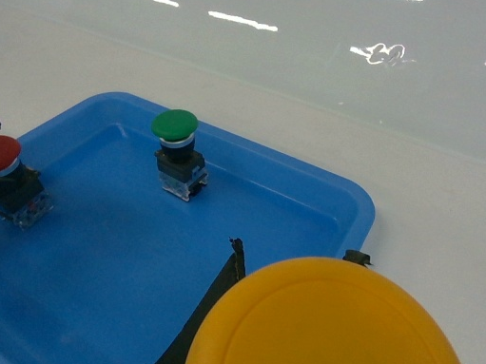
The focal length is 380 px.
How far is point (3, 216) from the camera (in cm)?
31.6
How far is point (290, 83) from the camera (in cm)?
49.9
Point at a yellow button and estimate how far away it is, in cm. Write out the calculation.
Position in the image: (326, 338)
Endpoints: (199, 328), (439, 328)
Apparent span = 439 − 199 = 240 px
Actual span ≈ 4.4 cm
Distance = focal length × actual span / apparent span = 380 × 4.4 / 240 = 7.0 cm
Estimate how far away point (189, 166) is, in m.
0.33
